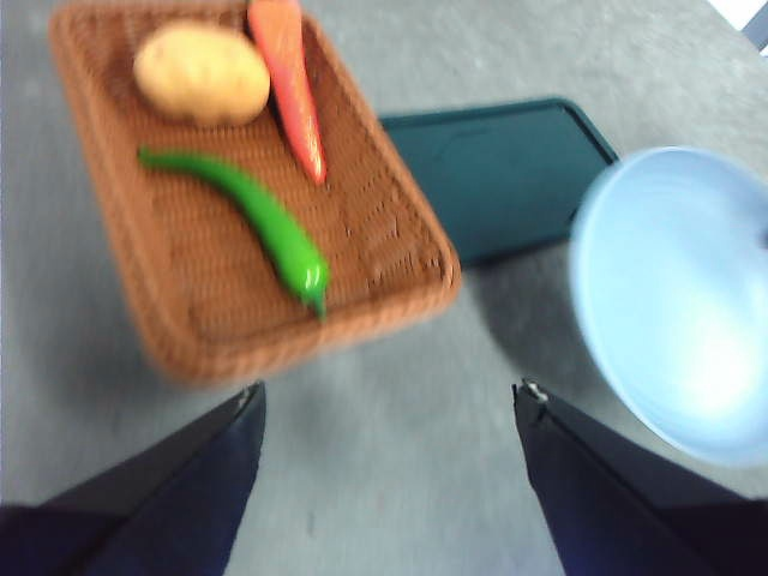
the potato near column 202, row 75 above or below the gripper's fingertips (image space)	above
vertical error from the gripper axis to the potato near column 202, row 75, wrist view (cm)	8 up
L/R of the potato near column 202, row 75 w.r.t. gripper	left
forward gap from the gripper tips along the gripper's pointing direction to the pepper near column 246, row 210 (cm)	26
